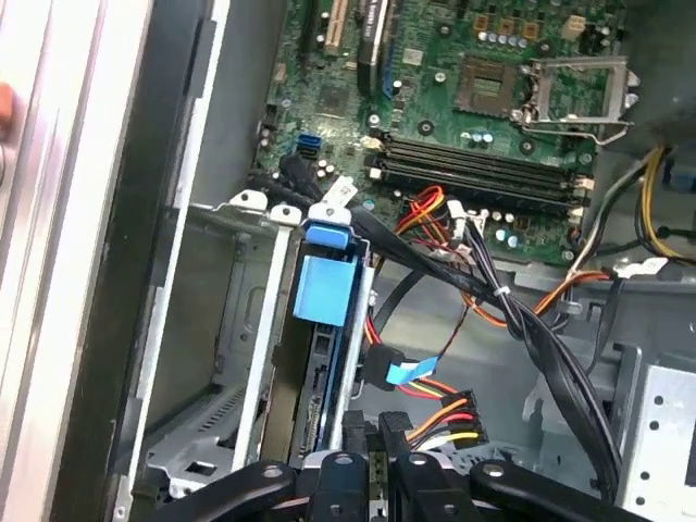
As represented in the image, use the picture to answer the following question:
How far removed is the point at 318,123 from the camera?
1.049 ft

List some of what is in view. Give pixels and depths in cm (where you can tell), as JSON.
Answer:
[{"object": "flat blue data cable", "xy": [411, 373]}, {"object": "red-and-yellow power lead", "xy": [440, 415], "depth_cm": 18.5}]

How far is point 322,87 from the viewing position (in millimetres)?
320

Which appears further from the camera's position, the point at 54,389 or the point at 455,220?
the point at 54,389

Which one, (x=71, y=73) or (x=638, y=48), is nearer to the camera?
(x=638, y=48)

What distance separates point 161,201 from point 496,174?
23.0 cm

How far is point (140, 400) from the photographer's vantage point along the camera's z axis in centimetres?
16.8

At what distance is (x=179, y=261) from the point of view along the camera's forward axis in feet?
0.766

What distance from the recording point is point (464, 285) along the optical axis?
0.875 ft

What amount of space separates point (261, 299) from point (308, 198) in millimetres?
108

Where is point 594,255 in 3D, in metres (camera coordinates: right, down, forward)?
(0.183, -0.008, 0.315)

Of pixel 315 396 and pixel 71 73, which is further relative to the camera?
pixel 71 73

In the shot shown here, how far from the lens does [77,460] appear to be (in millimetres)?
162

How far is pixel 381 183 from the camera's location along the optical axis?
0.314 meters

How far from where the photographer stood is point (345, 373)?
18.7cm

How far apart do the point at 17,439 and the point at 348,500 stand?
375mm

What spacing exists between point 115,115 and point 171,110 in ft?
0.737

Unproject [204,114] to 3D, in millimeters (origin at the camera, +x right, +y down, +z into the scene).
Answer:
(-56, -60, 172)
